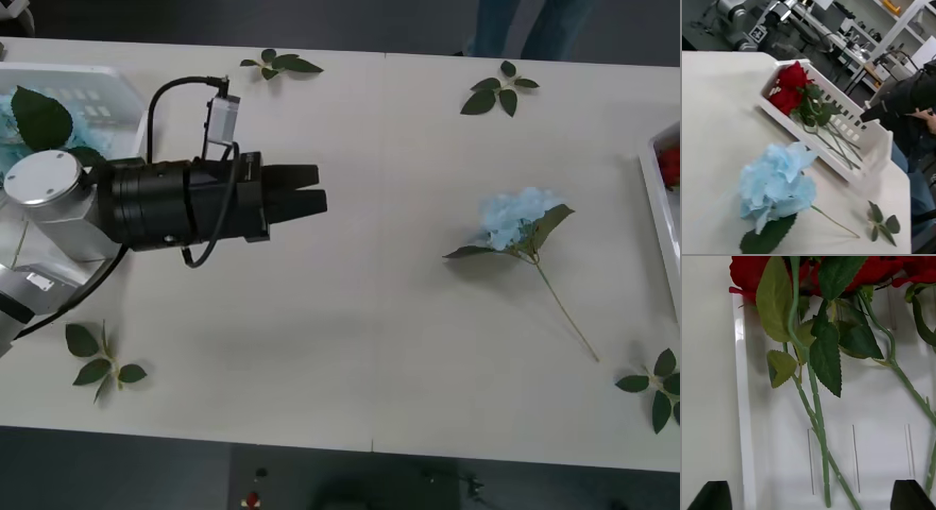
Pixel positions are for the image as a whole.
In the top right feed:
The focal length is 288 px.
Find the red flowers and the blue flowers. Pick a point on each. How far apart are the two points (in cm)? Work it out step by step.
Red flowers: pixel (791, 90), depth ~ 71.9 cm
Blue flowers: pixel (777, 184), depth ~ 39.2 cm
Gap in the image plane ~ 17.8 cm
Depth gap = 71.9 - 39.2 = 32.7 cm
Total distance = sqrt(gap in the image plane**2 + depth gap**2) = sqrt(17.8**2 + 32.7**2) = 37.2 cm
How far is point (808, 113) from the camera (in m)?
0.755
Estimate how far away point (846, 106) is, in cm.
91.8
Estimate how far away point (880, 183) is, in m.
0.869
